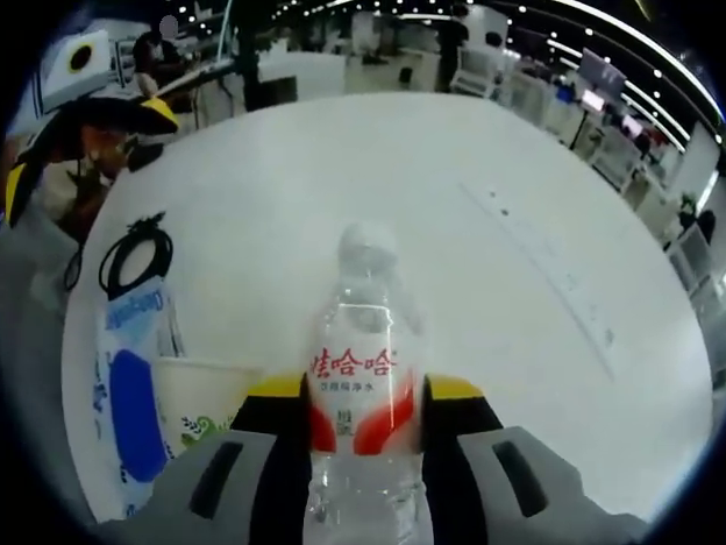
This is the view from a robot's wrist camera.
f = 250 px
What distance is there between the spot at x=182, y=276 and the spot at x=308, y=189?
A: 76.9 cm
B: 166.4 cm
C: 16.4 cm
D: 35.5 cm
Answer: C
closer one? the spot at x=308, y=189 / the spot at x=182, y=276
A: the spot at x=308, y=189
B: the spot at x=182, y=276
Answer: B
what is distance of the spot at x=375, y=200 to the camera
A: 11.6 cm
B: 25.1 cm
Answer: B
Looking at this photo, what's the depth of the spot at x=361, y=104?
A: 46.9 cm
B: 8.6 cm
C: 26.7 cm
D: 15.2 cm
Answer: A
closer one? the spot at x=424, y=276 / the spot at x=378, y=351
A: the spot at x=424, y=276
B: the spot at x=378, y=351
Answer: B
